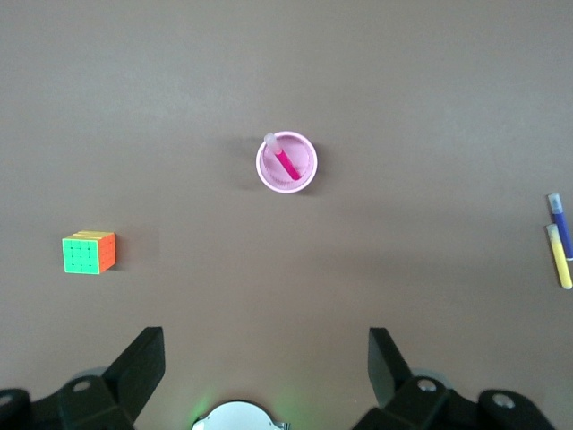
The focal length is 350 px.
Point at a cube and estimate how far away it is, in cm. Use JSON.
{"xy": [88, 250], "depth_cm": 57.6}
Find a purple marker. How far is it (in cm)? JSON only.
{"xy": [553, 197], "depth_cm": 61.8}
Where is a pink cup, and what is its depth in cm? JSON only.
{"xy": [293, 148], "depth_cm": 59.7}
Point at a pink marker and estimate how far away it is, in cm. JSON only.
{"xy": [271, 141], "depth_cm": 49.4}
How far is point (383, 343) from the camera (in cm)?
13.3
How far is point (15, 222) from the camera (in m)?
0.627
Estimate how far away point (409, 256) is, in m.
0.642
